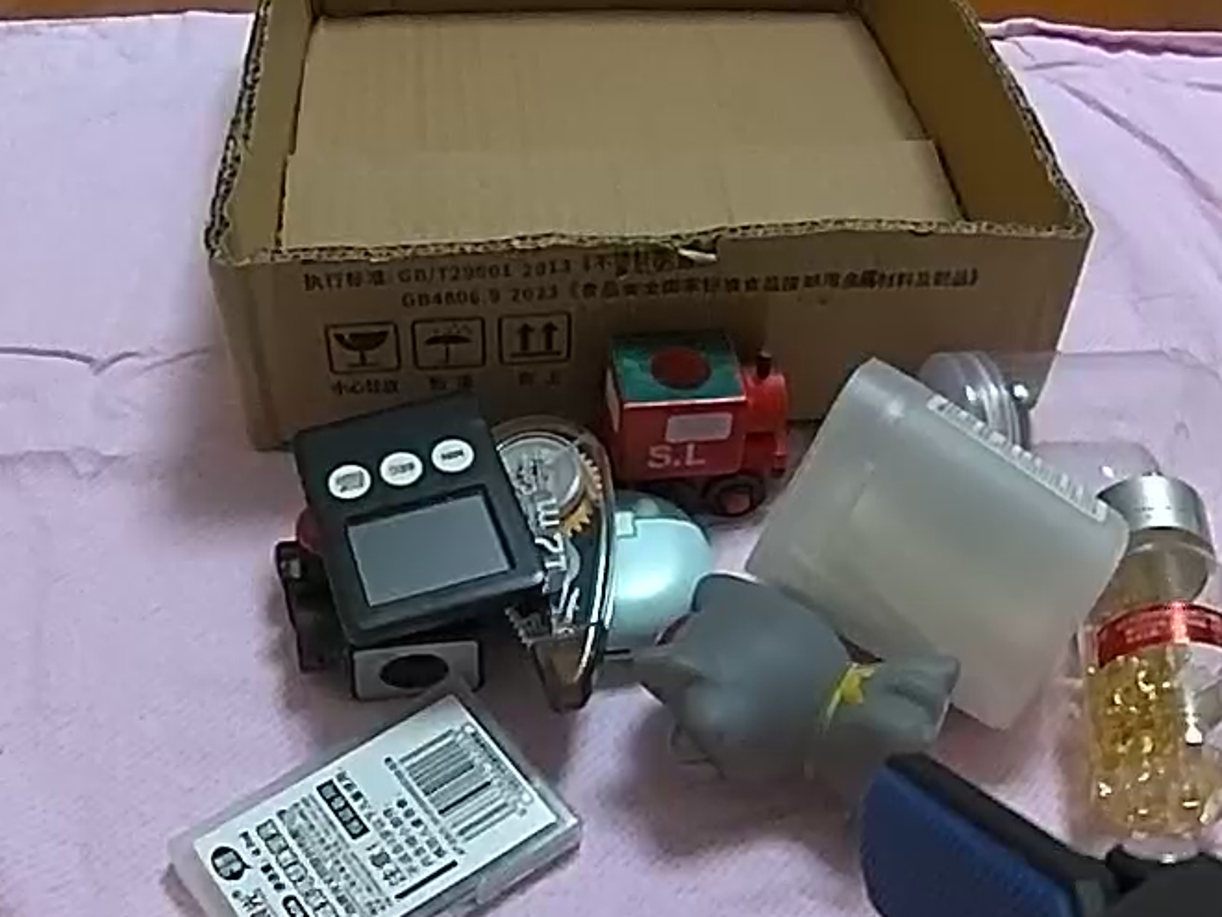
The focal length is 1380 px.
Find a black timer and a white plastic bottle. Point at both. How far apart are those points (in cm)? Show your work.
Black timer: pixel (424, 538), depth: about 34.9 cm
White plastic bottle: pixel (943, 538), depth: about 32.5 cm
Gap across the image: about 12.8 cm
Depth gap = 34.9 - 32.5 = 2.4 cm
Straight-line distance = sqrt(gap across the image^2 + depth gap^2) = sqrt(12.8^2 + 2.4^2) = 13.0 cm
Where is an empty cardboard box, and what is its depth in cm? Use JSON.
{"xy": [647, 278], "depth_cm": 37.4}
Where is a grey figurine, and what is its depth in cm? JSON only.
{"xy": [776, 677], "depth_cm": 31.7}
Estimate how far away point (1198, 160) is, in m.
0.51
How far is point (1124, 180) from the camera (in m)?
0.50
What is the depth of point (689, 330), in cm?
38.7
